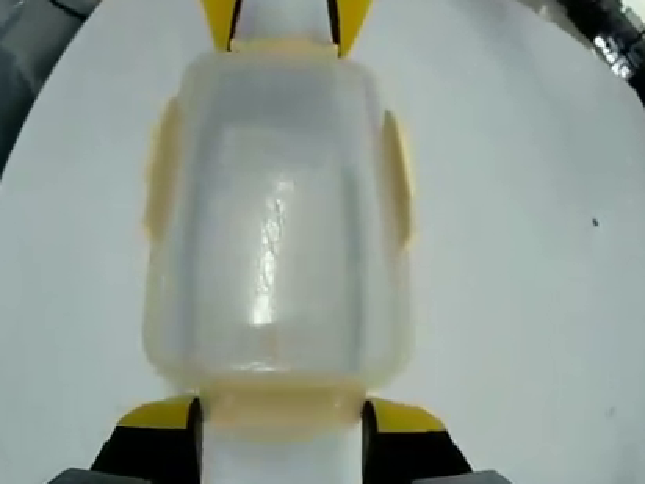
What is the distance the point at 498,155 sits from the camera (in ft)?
0.882

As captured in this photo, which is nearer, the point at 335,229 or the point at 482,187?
the point at 335,229

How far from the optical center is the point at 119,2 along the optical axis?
0.845 feet

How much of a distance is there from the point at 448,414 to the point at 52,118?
38.6 cm

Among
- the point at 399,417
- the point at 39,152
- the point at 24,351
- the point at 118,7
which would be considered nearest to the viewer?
the point at 399,417

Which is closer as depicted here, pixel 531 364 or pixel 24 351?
pixel 24 351

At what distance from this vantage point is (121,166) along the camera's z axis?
198 millimetres

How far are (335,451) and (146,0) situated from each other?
45.9 centimetres

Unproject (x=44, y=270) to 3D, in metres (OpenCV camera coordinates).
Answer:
(-0.185, 0.017, 0.165)

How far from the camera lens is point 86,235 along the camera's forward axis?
0.588 ft

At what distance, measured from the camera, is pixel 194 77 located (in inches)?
8.81

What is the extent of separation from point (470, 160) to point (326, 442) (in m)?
0.239

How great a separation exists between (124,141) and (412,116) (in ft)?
0.750

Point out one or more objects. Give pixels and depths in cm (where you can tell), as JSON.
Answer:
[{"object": "clear plastic food container", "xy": [276, 218]}, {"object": "white table", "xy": [544, 235], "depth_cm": 25.4}]

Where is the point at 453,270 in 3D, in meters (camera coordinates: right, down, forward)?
(0.093, 0.019, 0.222)

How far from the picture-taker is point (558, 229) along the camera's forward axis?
261 millimetres

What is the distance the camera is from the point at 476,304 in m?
0.218

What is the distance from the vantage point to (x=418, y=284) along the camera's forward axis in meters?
0.213
